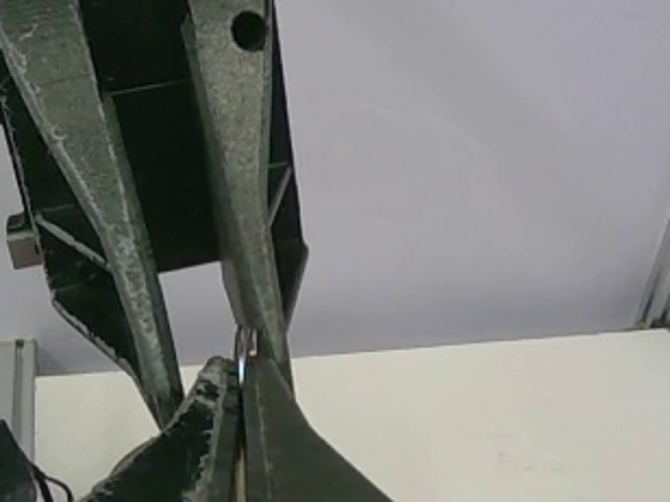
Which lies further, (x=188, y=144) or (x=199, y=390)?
(x=188, y=144)

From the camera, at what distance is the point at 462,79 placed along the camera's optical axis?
84.1 centimetres

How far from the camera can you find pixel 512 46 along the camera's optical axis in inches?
32.97

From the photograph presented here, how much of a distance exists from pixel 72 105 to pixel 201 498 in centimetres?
11.1

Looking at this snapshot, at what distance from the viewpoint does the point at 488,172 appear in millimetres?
903

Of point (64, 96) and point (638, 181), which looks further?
point (638, 181)

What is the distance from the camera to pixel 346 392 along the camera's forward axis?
2.728 ft

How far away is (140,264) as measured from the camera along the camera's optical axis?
0.16 meters

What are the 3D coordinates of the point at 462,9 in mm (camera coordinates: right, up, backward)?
(116, 223, -805)

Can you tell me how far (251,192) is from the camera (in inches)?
6.72

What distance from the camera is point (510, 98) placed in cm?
86.6

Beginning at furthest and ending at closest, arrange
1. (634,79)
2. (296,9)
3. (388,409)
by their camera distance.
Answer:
(634,79) > (388,409) > (296,9)

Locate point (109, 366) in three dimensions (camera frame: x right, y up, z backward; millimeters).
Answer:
(-242, -123, -885)

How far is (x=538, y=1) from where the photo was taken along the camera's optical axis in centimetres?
82.2

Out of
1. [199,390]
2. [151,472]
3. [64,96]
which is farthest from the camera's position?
[64,96]

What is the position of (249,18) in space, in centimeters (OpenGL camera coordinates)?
(-1.9, 5.1, -18.6)

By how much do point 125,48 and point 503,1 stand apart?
672mm

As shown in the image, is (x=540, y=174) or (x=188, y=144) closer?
(x=188, y=144)

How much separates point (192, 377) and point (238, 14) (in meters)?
0.70

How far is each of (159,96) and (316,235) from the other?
2.219ft

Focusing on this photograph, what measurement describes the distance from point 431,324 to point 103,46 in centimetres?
81.5

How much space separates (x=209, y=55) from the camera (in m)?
0.18

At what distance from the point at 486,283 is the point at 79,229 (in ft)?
2.67
